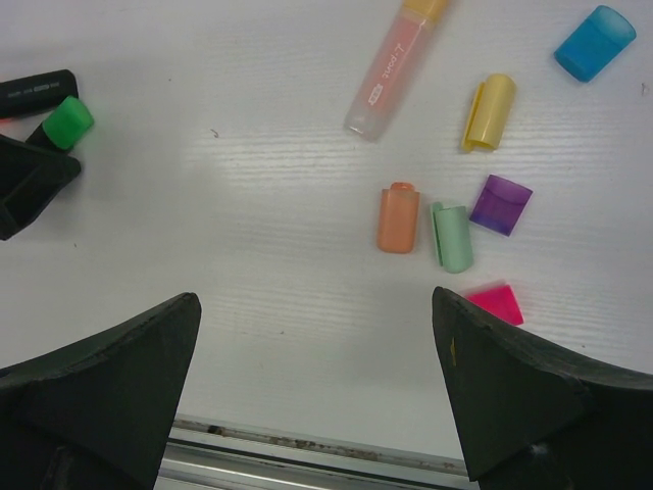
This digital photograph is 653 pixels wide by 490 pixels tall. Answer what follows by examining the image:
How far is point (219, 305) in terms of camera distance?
0.305m

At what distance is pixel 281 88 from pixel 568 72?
0.177m

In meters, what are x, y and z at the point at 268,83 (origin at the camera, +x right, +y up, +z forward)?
(-0.041, 0.113, 0.276)

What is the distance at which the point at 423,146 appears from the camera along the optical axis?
257 millimetres

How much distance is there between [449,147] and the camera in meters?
0.253

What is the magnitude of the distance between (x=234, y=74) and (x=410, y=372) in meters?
0.240

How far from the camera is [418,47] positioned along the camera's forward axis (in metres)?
0.239

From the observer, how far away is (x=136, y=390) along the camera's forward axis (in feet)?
0.330

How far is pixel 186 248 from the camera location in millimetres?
306

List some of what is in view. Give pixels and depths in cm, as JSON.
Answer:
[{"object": "green cap", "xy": [66, 120], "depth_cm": 30.1}]

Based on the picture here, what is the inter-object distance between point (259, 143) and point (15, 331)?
0.932 feet

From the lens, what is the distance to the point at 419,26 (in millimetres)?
235

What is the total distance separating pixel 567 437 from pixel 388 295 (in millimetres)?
209

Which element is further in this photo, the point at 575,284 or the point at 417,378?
the point at 417,378

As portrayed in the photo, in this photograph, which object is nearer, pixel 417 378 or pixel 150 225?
pixel 417 378

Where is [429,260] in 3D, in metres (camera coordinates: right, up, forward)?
(0.066, -0.008, 0.264)

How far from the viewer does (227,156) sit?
0.950 ft

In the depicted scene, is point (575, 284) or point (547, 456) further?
point (575, 284)
